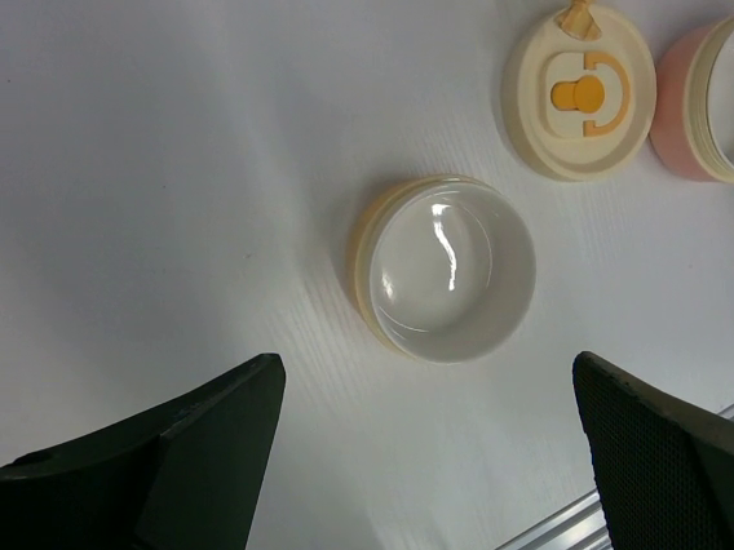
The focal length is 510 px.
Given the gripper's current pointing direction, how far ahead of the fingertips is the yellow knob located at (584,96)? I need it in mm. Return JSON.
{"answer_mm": 247}

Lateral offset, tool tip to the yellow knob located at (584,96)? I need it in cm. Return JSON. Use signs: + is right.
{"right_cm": 10.9}

